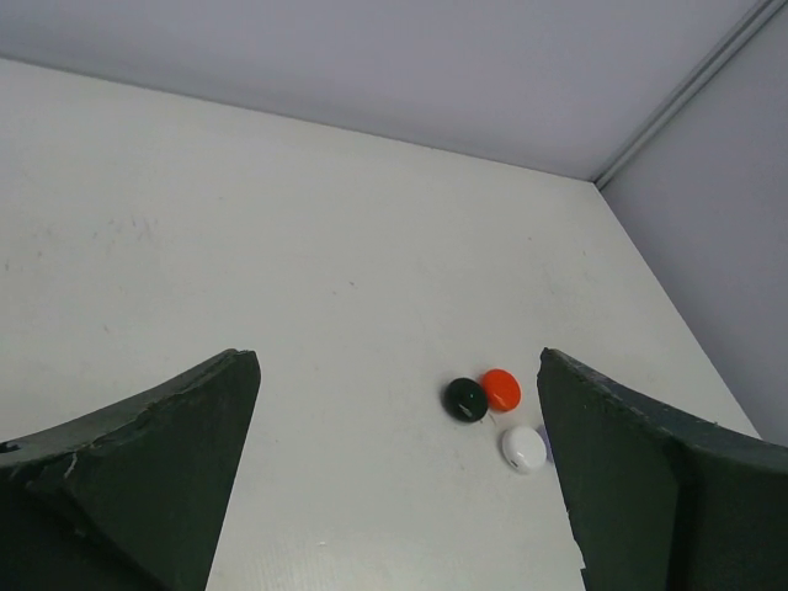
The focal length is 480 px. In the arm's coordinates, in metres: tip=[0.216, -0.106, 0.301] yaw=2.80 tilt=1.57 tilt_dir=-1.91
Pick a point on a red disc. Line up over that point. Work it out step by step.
Red disc: at (501, 388)
Where the gripper would land: (228, 551)
Offset right in the image ≈ 0.249 m
Offset up in the image ≈ 0.185 m
Image right, in the arm's axes = (cos(yaw), sin(yaw)) = (cos(2.80), sin(2.80)) = (-0.942, 0.335)
Image up, in the arm's axes = (-sin(yaw), cos(yaw)) = (-0.335, -0.942)
Move = offset right × image right + offset up × image up = 0.249 × (-0.942, 0.335) + 0.185 × (-0.335, -0.942) = (-0.297, -0.091) m
Goal = tip + move = (0.216, -0.106) + (-0.297, -0.091) = (-0.081, -0.197) m
Length of the move = √((-0.297)² + (-0.091)²) = 0.311 m
Already lined up (within 0.02 m)? 0.311 ≥ 0.02, so no
